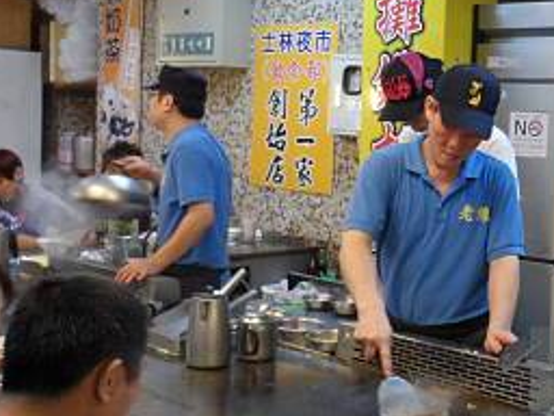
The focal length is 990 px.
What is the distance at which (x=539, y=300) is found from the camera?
5.12 m

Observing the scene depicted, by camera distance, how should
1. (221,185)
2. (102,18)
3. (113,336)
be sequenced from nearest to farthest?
(113,336), (221,185), (102,18)

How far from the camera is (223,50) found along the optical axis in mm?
6546

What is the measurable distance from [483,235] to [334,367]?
0.64 meters

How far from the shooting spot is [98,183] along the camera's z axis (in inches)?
169

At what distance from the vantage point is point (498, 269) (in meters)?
2.94

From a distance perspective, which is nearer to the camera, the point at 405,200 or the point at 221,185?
the point at 405,200

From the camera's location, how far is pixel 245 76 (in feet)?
22.2

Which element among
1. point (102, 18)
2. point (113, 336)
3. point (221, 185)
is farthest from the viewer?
point (102, 18)

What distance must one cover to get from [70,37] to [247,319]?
5430 mm

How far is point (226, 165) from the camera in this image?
13.1ft

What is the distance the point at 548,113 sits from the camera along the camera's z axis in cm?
505

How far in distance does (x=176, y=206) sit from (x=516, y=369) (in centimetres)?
188

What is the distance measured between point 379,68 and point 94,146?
10.9ft

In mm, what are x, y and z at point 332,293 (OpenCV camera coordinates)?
(239, 368, 4244)

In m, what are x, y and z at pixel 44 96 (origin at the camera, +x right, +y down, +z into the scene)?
(-1.89, -0.91, 8.46)

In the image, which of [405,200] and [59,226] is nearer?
[405,200]

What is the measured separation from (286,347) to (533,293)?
8.25 ft

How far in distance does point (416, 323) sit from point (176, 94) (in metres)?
1.52

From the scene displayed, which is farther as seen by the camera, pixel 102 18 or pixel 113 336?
pixel 102 18

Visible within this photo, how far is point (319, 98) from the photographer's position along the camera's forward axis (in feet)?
20.2

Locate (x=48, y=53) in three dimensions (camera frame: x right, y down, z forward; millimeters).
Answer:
(-1782, -1222, 8147)

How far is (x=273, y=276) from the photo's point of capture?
6119 mm
